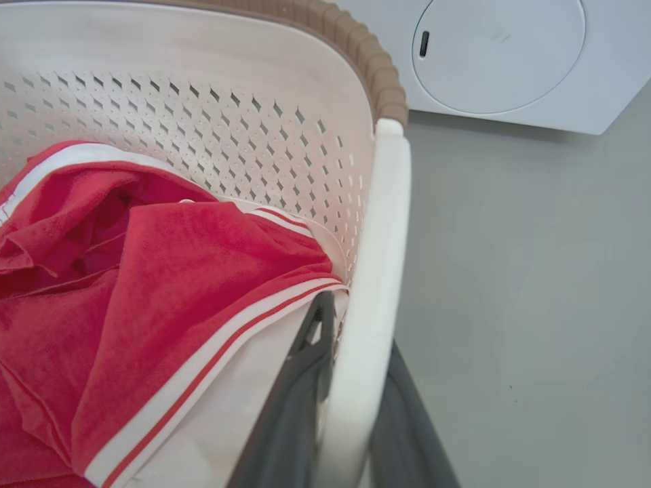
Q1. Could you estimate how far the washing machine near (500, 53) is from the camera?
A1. roughly 21.4cm

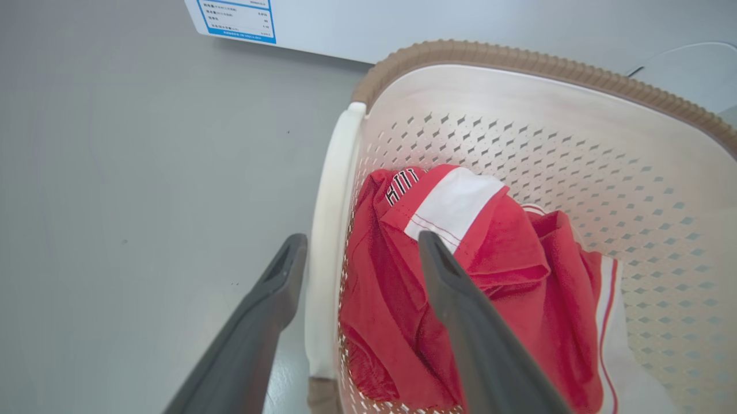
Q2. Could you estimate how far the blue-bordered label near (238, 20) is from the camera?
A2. roughly 26.3cm

